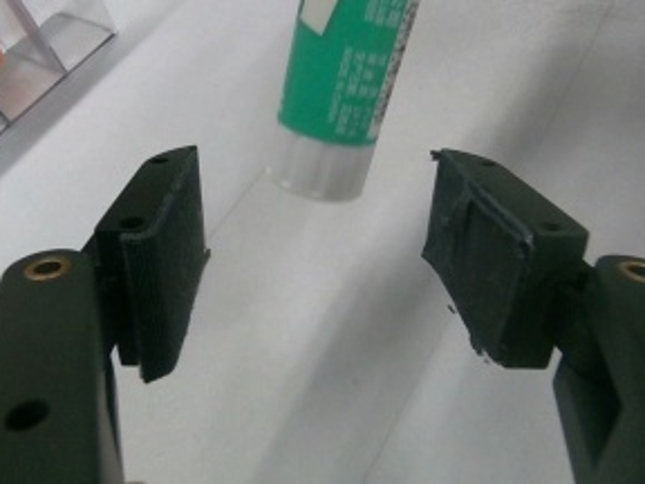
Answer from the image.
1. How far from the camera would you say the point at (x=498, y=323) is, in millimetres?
Around 93 millimetres.
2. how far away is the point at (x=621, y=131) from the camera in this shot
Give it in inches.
Maybe 7.7 inches.
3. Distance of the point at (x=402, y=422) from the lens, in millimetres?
It's about 146 millimetres away.
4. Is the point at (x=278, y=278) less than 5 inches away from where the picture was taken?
no
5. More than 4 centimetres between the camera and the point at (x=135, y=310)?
yes
